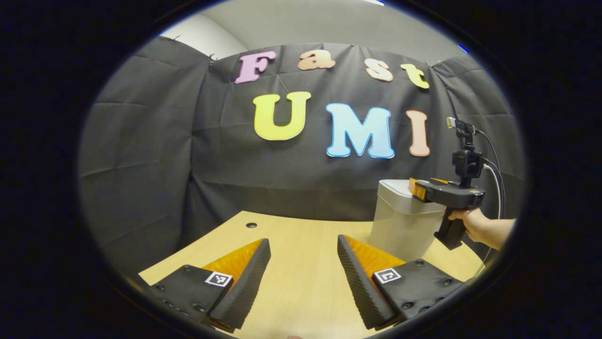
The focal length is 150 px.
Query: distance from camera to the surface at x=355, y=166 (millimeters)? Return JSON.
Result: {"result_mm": 723}
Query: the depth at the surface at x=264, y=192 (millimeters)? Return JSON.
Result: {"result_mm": 836}
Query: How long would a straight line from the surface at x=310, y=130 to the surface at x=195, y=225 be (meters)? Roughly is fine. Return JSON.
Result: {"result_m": 1.16}
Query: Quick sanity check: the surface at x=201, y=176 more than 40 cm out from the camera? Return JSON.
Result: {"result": true}
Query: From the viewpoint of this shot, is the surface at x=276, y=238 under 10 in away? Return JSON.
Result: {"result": false}
